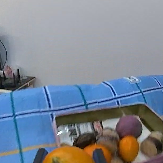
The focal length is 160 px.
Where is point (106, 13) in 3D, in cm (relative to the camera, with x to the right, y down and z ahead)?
(19.6, -53.9, 119.7)

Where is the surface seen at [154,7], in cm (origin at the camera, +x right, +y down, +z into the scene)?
(54.4, -57.8, 104.3)

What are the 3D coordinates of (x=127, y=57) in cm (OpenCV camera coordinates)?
(36.9, -20.3, 126.0)

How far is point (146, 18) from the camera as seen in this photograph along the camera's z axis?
3.608 ft

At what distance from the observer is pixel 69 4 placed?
4.140 feet

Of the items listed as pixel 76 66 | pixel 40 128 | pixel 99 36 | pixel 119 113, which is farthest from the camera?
pixel 76 66

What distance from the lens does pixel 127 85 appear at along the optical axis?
0.406 meters

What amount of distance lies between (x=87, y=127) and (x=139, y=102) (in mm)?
152

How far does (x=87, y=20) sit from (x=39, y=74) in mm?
721

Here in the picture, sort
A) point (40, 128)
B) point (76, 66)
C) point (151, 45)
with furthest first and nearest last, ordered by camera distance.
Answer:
point (76, 66), point (151, 45), point (40, 128)

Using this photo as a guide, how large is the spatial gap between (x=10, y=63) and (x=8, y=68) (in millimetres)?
127

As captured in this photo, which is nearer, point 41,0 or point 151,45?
point 151,45

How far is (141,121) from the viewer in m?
0.346

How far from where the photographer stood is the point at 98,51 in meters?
1.328

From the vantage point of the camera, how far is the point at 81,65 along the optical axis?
142.3cm

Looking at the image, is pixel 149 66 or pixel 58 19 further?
pixel 58 19

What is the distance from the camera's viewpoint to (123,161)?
0.241 meters

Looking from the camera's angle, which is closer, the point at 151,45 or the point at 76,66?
the point at 151,45

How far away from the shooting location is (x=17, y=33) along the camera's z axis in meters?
1.514

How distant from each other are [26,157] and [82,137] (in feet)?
0.348

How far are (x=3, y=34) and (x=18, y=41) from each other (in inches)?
9.18

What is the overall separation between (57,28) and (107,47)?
1.522 ft

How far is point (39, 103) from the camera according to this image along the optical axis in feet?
1.111
